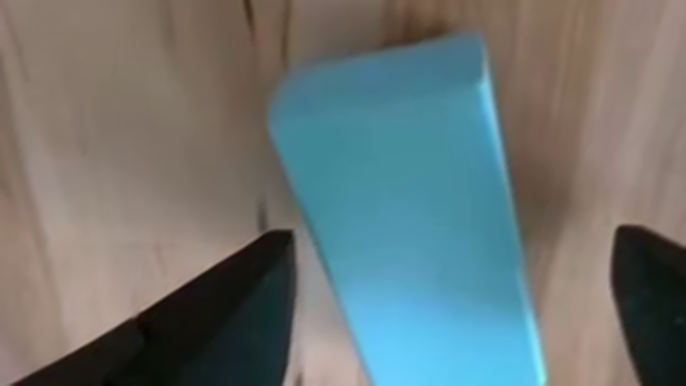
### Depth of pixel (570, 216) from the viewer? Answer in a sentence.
Pixel (570, 216) sits about 0.115 m away.

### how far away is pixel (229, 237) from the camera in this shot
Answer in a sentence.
I'd say 0.123 m.

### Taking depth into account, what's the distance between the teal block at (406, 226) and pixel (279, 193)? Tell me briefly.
About 0.030 m, straight-line.

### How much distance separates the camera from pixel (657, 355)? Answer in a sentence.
Its depth is about 0.090 m.

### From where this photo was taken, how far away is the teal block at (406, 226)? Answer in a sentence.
Its depth is about 0.094 m.

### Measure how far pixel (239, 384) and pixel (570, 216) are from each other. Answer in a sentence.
It comes to 0.063 m.

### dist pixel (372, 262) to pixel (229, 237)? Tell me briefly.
approx 0.035 m

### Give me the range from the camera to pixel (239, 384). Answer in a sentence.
It's about 0.082 m away.

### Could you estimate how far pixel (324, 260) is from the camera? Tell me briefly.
About 0.099 m.

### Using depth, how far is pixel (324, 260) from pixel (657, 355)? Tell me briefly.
Looks like 0.047 m.

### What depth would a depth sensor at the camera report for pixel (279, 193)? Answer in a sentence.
The camera is 0.117 m from pixel (279, 193).

